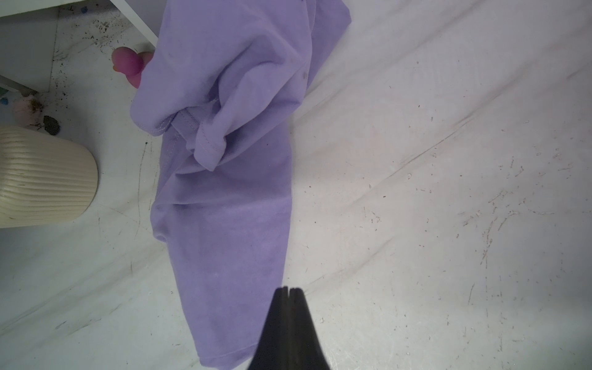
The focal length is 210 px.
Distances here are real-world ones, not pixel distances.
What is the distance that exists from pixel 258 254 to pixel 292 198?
64 millimetres

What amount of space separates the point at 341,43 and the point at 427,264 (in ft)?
0.802

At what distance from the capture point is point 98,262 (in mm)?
247

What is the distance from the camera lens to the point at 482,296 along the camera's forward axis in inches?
7.63

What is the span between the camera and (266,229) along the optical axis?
210 millimetres

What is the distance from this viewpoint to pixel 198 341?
0.589 ft

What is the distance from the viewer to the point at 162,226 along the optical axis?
0.193 metres

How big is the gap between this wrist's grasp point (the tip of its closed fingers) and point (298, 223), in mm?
129

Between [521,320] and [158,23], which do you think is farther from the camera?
[158,23]

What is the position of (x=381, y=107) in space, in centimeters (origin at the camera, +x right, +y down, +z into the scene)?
(10.0, -7.8, 23.0)

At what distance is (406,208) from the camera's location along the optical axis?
213mm

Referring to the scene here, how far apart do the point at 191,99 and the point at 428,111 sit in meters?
0.234

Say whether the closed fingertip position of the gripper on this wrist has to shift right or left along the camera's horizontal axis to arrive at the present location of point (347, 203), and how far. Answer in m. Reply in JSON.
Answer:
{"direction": "right", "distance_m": 0.059}

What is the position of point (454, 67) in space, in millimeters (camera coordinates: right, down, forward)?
(177, -117, 226)

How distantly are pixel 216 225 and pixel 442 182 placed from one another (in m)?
0.230

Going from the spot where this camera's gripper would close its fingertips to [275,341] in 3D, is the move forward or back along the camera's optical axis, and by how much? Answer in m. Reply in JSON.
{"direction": "back", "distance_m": 0.030}

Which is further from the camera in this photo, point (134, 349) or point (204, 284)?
point (134, 349)

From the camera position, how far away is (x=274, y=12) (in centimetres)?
14.2

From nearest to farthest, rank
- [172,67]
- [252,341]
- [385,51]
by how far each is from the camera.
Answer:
[172,67], [252,341], [385,51]

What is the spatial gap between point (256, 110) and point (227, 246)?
0.393ft

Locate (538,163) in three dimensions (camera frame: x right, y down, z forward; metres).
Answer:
(0.243, -0.017, 0.204)

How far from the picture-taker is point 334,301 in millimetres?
208

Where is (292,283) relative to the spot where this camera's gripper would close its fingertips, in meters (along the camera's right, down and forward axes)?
(0.001, 0.048, 0.120)

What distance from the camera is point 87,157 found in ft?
0.836

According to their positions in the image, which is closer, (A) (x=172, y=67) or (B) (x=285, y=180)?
(A) (x=172, y=67)

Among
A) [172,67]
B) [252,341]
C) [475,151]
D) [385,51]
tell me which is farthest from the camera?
[385,51]

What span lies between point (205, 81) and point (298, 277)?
187 millimetres
